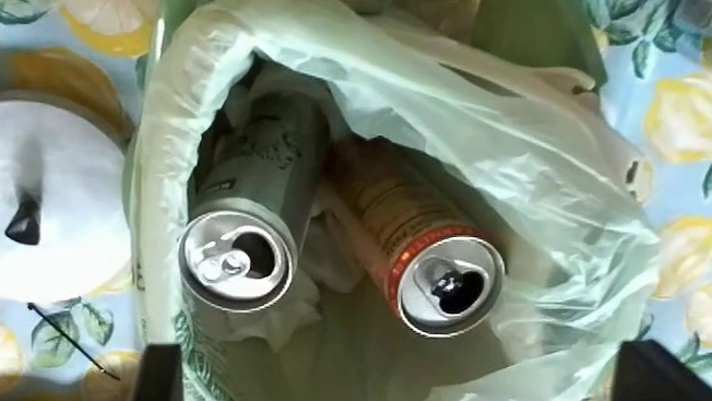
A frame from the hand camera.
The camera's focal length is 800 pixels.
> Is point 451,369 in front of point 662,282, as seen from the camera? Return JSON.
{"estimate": true}
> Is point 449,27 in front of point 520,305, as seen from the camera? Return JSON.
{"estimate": false}
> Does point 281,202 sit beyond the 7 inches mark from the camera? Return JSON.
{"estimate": true}
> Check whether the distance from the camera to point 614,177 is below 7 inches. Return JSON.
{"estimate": false}
